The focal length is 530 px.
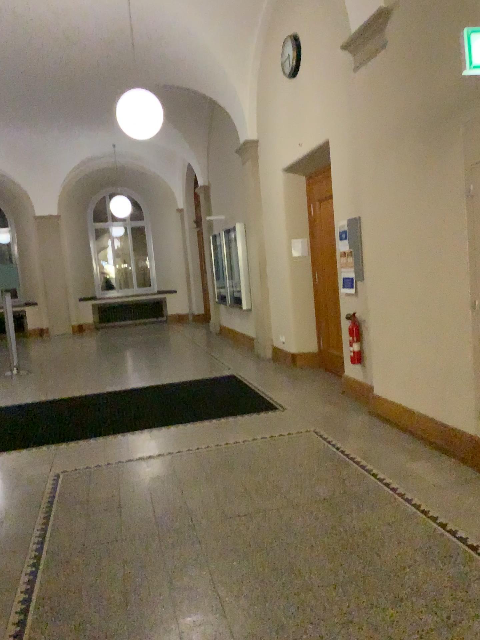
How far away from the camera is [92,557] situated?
273 centimetres

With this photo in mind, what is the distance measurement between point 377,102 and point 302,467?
288 centimetres

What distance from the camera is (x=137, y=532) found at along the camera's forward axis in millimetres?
2955

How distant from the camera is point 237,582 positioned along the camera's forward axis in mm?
2418

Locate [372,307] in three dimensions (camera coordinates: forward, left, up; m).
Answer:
(4.68, -1.18, 0.05)

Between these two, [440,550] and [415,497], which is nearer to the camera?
[440,550]

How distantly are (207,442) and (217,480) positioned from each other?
0.82 metres

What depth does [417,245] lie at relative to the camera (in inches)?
154

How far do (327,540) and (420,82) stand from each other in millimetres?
3007

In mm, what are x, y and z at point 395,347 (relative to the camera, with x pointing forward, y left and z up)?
(4410, -1293, -286)

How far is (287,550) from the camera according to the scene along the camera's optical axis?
104 inches

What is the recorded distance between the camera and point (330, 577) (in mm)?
2398

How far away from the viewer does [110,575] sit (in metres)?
2.56

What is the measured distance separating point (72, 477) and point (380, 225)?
10.2ft

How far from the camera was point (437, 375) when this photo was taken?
12.6ft

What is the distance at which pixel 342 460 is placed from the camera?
379 cm

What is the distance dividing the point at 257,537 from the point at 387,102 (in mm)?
3260

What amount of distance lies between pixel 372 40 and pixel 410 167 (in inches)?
45.2

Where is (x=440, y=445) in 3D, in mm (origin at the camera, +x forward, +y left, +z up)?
(3807, -1438, -944)
